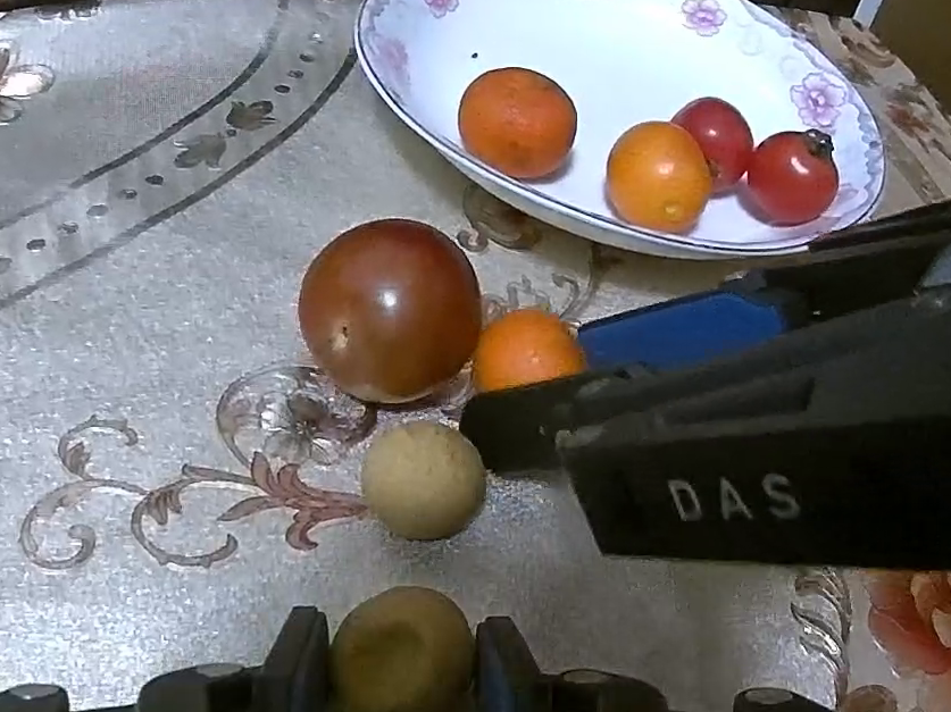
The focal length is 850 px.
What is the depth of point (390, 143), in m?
0.263
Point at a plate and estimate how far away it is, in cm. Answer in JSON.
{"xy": [578, 25], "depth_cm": 30.3}
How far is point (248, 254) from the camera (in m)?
0.228
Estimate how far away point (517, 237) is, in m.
0.246
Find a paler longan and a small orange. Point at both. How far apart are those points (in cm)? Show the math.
Paler longan: at (425, 479), depth ≈ 17.4 cm
Small orange: at (527, 349), depth ≈ 19.0 cm
Difference across the image ≈ 3.7 cm
Depth difference = 19.0 - 17.4 = 1.6 cm
Total distance = sqrt(difference across the image^2 + depth difference^2) = sqrt(3.7^2 + 1.6^2) = 4.0 cm
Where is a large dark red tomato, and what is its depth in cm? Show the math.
Location: (391, 309)
Edges: (349, 228), (432, 393)
Apparent span = sqrt((432 - 349)^2 + (393 - 228)^2) = 185 px
True span ≈ 4.2 cm
Depth = focal length * true span / apparent span = 850 * 4.2 / 185 = 19.3 cm
